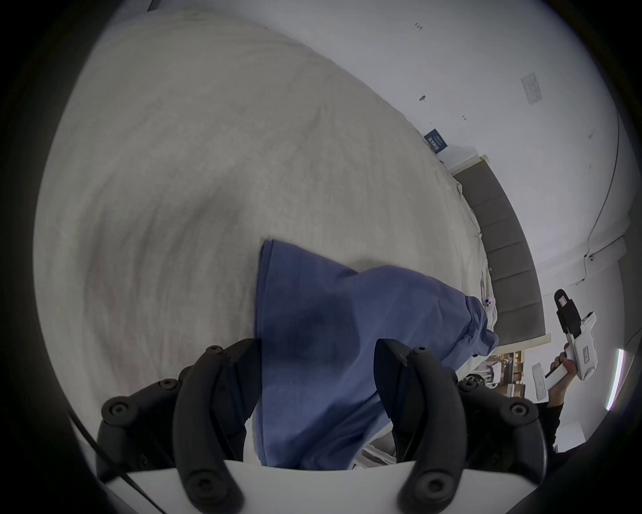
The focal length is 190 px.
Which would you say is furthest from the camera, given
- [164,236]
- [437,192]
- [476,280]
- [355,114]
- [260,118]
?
[476,280]

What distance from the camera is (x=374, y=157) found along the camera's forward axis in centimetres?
27.8

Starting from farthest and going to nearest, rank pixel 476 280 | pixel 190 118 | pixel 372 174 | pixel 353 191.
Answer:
pixel 476 280 > pixel 372 174 > pixel 353 191 > pixel 190 118

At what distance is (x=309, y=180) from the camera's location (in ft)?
0.551

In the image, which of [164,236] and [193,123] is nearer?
[164,236]

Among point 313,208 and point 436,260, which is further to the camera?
point 436,260

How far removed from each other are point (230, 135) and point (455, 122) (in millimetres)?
1308

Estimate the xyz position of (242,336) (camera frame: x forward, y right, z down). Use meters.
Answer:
(0.100, -0.047, 0.046)

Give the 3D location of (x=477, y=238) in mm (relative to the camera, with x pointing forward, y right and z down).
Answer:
(777, 826, -102)

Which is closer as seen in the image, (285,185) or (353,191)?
(285,185)

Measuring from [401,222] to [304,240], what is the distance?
0.179 m

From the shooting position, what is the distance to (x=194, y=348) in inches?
3.14

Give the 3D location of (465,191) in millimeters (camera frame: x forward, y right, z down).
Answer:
(930, 911, -423)

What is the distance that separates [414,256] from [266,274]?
22.1 cm

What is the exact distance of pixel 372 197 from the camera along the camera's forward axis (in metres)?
0.230

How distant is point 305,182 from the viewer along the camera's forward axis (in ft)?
0.537

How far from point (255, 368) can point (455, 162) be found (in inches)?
61.58

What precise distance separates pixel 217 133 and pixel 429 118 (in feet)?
3.979

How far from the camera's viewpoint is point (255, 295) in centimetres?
11.4

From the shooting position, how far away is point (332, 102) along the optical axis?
26.6 cm

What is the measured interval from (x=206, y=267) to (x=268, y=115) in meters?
0.171

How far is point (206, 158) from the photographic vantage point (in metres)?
0.111

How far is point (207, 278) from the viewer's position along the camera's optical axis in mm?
96
